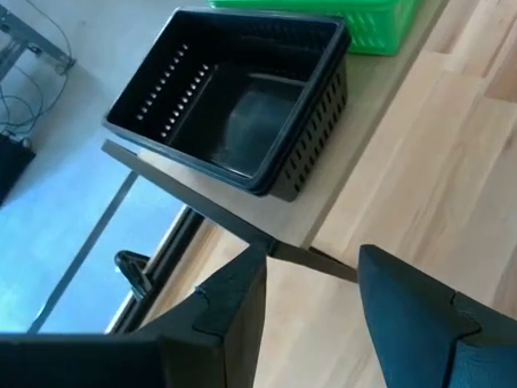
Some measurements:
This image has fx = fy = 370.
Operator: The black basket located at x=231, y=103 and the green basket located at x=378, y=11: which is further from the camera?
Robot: the black basket
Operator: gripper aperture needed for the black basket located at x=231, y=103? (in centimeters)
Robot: 11.4 cm
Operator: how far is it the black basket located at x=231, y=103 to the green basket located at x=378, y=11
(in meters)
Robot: 0.134 m
